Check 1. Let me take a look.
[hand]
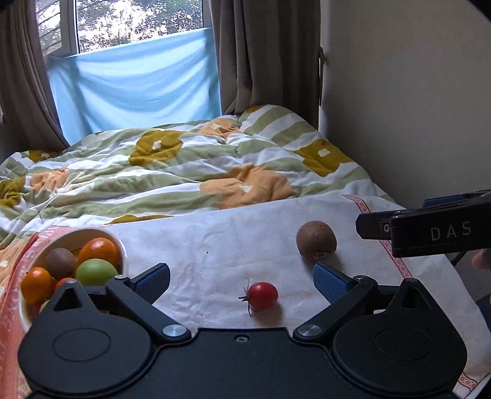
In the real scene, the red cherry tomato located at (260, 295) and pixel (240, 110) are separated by 1.180 m, point to point.
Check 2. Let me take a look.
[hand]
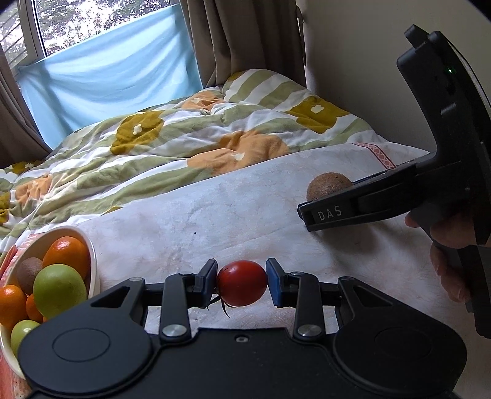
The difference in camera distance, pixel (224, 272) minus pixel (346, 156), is -0.153 m.
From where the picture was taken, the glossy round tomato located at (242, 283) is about 0.130 m away.
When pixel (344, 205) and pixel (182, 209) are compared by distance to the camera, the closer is pixel (344, 205).
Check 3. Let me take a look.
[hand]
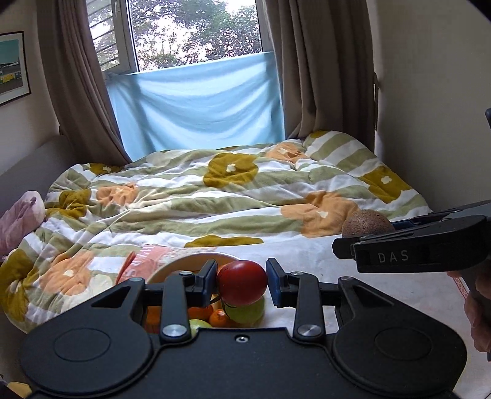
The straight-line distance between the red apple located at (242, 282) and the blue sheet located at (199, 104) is 1.496 m.
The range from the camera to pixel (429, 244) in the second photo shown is 0.181 m.
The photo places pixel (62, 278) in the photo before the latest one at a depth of 0.136 m.
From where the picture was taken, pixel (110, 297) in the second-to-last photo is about 0.081 m away.
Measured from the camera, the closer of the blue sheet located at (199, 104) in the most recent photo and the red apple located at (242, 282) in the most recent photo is the red apple.
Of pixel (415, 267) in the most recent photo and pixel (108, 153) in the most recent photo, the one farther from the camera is pixel (108, 153) in the most recent photo.
